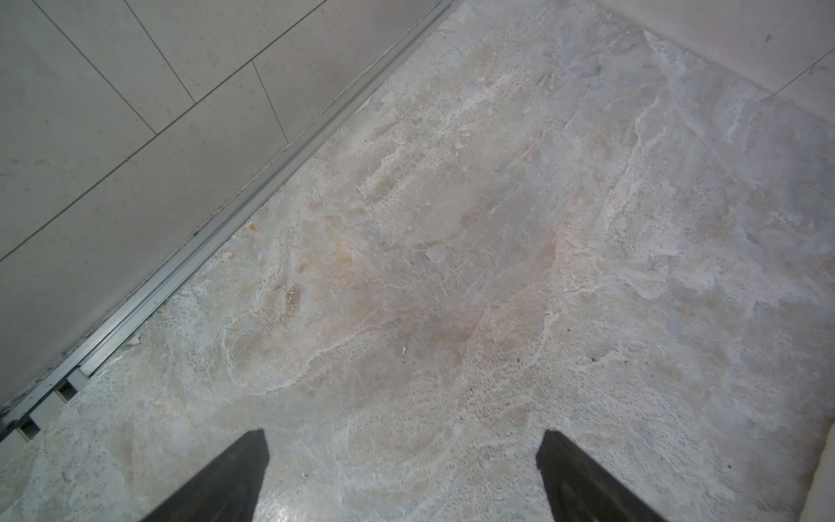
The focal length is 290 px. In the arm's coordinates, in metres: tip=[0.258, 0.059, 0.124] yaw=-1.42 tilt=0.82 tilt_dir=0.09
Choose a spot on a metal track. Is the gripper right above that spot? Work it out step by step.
Metal track: pixel (94, 350)
Going straight down, the gripper lands at: (397, 408)
Error right in the image ~ -0.227 m
Error up in the image ~ 0.039 m
Image right, in the arm's axes = (cos(yaw), sin(yaw)) = (cos(-1.42), sin(-1.42)) = (0.150, -0.989)
Image up, in the arm's axes = (-sin(yaw), cos(yaw)) = (0.989, 0.150)
Move = error right * image right + error up * image up = -0.227 * (0.150, -0.989) + 0.039 * (0.989, 0.150) = (0.005, 0.230) m
Target = tip + move = (0.258, 0.059) + (0.005, 0.230) = (0.263, 0.289) m
Distance to move = sqrt(0.005**2 + 0.230**2) = 0.230 m
Lined up (within 0.02 m)? 0.230 >= 0.02, so no
